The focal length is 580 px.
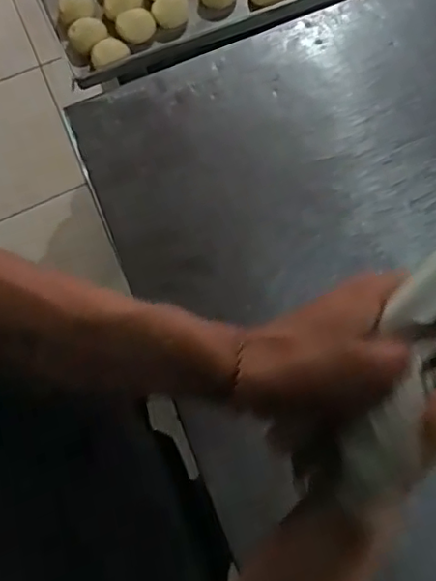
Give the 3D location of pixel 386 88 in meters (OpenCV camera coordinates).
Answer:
(0.199, -0.239, 0.645)

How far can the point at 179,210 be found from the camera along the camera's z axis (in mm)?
628

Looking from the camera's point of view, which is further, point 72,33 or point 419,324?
point 72,33

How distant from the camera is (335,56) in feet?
2.15

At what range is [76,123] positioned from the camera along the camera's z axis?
63.9 cm

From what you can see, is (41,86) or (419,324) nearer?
(419,324)

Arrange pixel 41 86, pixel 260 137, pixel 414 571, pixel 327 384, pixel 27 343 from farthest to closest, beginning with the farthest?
pixel 41 86
pixel 260 137
pixel 414 571
pixel 27 343
pixel 327 384

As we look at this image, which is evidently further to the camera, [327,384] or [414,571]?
[414,571]

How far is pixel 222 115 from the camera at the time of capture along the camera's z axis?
2.122 ft

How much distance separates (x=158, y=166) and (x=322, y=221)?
0.19 m

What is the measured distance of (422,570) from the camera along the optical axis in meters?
0.58

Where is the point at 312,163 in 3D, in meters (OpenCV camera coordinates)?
(0.106, -0.145, 0.636)

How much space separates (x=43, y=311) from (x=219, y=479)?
27.4 cm

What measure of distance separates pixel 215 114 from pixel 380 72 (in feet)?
0.68

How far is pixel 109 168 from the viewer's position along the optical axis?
0.64 metres

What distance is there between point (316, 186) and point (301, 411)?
1.122ft

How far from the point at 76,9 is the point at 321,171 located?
0.36 meters

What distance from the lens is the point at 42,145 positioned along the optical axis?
1580 millimetres

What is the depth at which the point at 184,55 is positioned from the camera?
66.5 cm

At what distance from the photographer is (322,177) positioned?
2.073 feet

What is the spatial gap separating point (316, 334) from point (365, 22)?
1.665ft

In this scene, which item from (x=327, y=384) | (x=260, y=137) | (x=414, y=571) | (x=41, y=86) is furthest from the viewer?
(x=41, y=86)

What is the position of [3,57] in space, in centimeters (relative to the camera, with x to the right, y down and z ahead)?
(-63.0, -67.9, 158.2)
